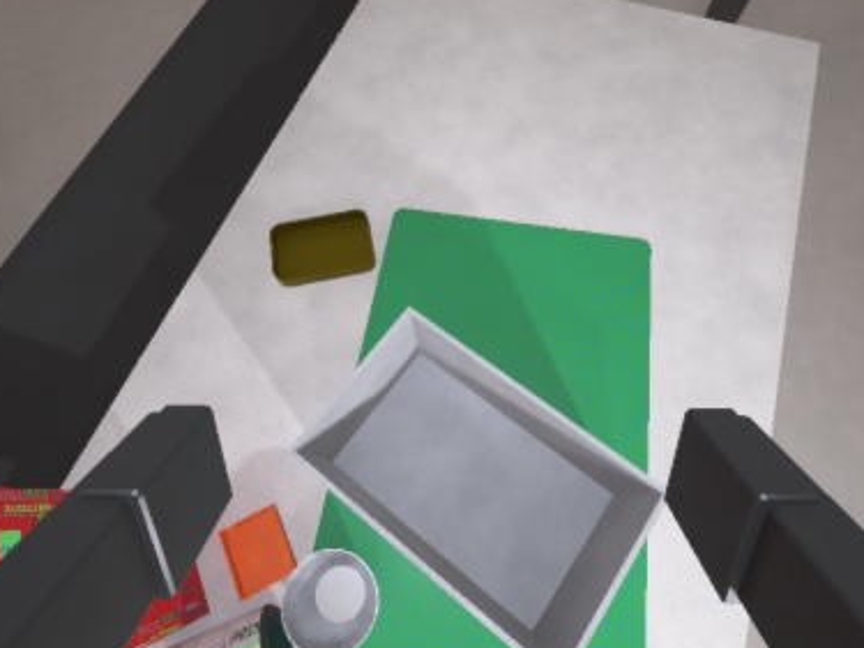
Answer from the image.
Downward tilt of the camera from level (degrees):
69 deg
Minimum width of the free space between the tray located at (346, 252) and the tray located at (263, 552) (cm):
25.5 cm
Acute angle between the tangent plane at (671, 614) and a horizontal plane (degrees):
0 deg
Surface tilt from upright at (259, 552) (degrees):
90 deg
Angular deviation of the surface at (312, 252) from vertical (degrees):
90 deg
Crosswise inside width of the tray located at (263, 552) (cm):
5.4 cm
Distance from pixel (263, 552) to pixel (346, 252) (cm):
35.4 cm
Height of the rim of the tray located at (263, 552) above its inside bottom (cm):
0.8 cm
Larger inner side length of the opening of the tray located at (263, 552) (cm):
6.6 cm
